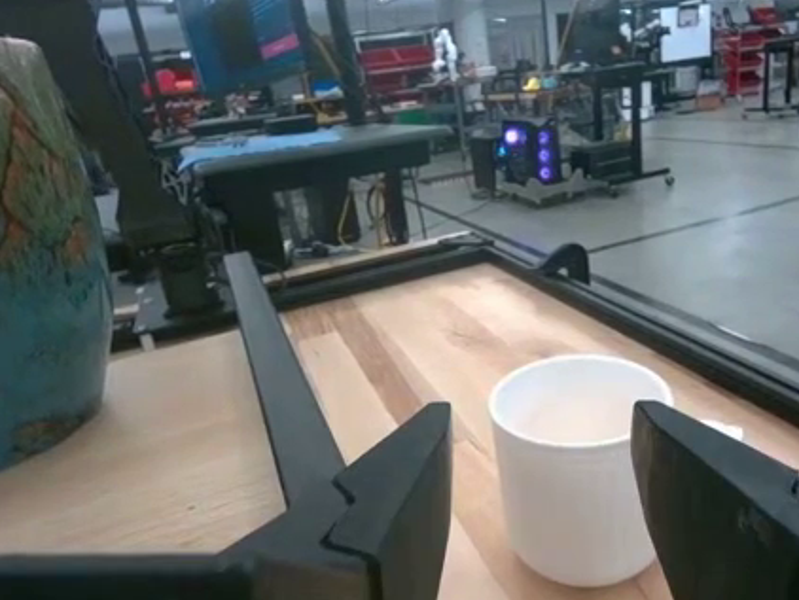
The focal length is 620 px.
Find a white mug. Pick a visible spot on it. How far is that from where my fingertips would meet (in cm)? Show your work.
Where the fingertips would meet: pixel (543, 421), depth ≈ 10.9 cm
White mug: pixel (580, 468), depth ≈ 26.9 cm
Forward = object depth - fingertip depth = 26.9 - 10.9 = 16.0 cm
Right of the fingertips ≈ 3.2 cm
Down from the fingertips ≈ 4.8 cm
Distance = √(forward² + right² + down²) = √(16.0² + 3.2² + 4.8²) = 17.0 cm
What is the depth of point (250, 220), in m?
1.085
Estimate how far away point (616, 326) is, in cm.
59.1
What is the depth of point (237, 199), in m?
1.082
